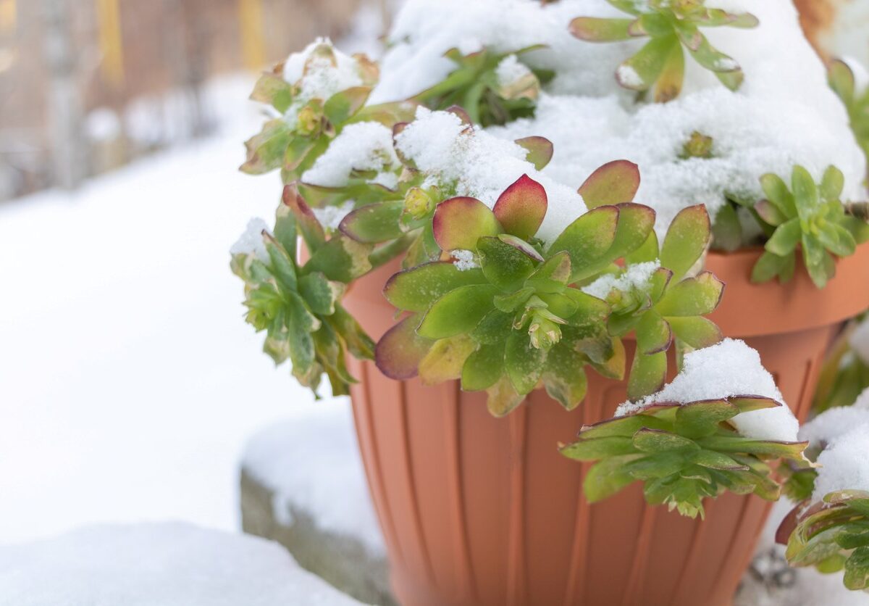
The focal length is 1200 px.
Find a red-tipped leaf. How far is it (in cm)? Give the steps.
Pixel: (462, 223)
Edge pixels: (431, 227), (496, 219)
Apparent span = sqrt((496 - 431)**2 + (227 - 219)**2) = 65 px
Actual span ~ 2.5 cm
Distance from the camera = focal length * actual span / apparent span = 1200 * 2.5 / 65 = 46.2 cm
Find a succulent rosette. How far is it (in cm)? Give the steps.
Pixel: (543, 295)
Edge pixels: (381, 339), (710, 274)
Apparent span = sqrt((710 - 381)**2 + (339 - 274)**2) = 335 px
Actual span ~ 13.3 cm
Distance from the camera = focal length * actual span / apparent span = 1200 * 13.3 / 335 = 47.6 cm
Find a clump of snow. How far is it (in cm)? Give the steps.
Pixel: (481, 166)
Edge pixels: (405, 127), (581, 213)
Apparent span = sqrt((581 - 405)**2 + (213 - 127)**2) = 196 px
Actual span ~ 8.1 cm
Distance from the camera = focal length * actual span / apparent span = 1200 * 8.1 / 196 = 49.6 cm
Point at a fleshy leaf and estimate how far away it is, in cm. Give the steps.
Pixel: (427, 284)
Edge pixels: (384, 295), (481, 270)
Apparent span = sqrt((481 - 384)**2 + (295 - 270)**2) = 100 px
Actual span ~ 4.0 cm
Distance from the camera = focal length * actual span / apparent span = 1200 * 4.0 / 100 = 48.0 cm
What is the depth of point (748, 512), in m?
0.611
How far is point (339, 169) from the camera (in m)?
0.551
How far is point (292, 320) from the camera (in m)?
0.529
